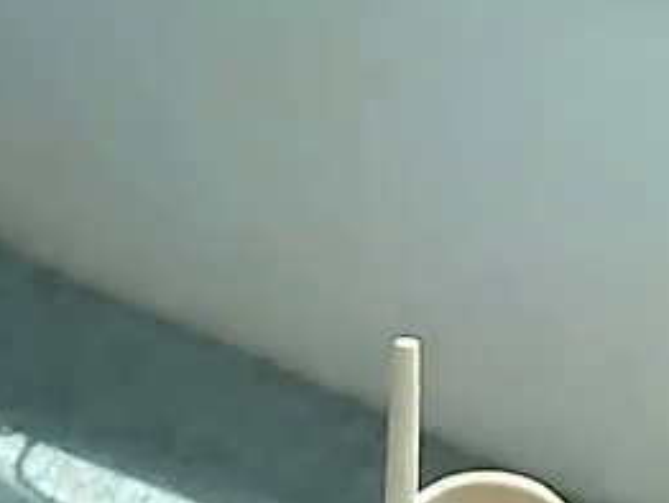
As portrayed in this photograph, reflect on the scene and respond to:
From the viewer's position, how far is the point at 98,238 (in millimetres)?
604

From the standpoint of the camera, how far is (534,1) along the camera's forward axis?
0.41m

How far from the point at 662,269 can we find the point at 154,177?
25.6 centimetres

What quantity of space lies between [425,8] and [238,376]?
19.4 centimetres

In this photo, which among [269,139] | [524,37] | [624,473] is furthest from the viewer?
[269,139]

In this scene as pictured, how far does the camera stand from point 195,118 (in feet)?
1.75

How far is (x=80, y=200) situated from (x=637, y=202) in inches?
11.96

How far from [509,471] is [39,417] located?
0.652ft

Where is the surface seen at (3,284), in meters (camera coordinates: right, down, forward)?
(-0.162, 0.018, 0.608)

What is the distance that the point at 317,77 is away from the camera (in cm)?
48.0

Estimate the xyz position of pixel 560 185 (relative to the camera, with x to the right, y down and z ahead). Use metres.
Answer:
(0.084, -0.025, 0.425)

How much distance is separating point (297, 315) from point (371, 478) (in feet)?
0.32

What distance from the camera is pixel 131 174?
0.57 metres

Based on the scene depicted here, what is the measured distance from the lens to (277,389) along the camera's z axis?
52.7 centimetres

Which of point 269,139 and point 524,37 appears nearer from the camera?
point 524,37

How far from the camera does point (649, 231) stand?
1.334 feet

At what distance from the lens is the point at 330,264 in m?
0.51

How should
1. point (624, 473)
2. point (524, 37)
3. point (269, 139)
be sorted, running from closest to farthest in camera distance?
1. point (524, 37)
2. point (624, 473)
3. point (269, 139)

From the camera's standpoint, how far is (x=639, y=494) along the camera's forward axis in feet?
1.47

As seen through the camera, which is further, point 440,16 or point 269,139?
point 269,139

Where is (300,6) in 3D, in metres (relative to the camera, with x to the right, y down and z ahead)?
(-0.013, -0.097, 0.473)

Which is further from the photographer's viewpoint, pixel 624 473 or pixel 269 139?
pixel 269 139

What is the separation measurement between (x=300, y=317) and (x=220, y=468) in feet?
0.29
